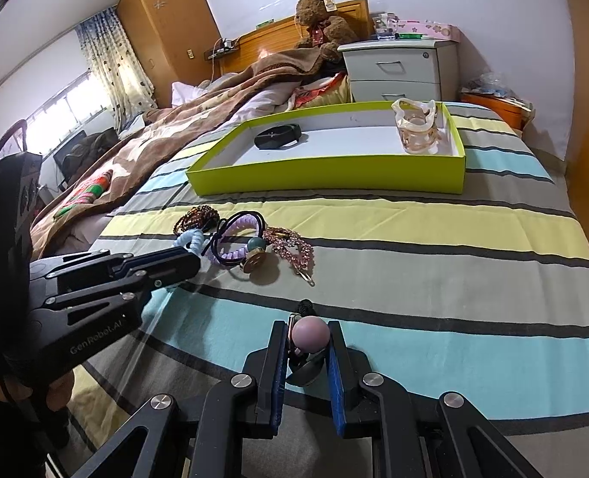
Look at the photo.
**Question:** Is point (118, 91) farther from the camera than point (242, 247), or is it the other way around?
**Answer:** Point (118, 91)

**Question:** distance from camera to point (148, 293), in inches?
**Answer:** ~5.4 inches

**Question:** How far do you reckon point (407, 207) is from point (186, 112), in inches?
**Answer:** ~59.0 inches

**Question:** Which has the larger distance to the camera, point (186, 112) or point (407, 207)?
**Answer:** Point (186, 112)

